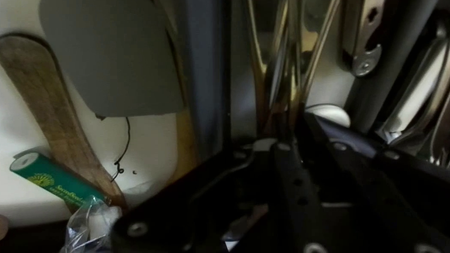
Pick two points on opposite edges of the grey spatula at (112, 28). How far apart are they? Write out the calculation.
True size ~ 5.6 cm
Opposite edges: (51, 46), (162, 15)
Apparent size = sqrt((162 - 51)**2 + (46 - 15)**2) = 115 px
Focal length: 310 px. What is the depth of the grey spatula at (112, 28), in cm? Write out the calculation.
Depth = focal length * true size / apparent size = 310 * 5.6 / 115 = 15.1 cm
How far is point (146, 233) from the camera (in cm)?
8.2
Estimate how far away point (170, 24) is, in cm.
14.2
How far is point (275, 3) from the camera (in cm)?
13.8
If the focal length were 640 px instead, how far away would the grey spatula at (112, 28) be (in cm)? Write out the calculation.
Depth = focal length * true size / apparent size = 640 * 5.6 / 115 = 31.2 cm
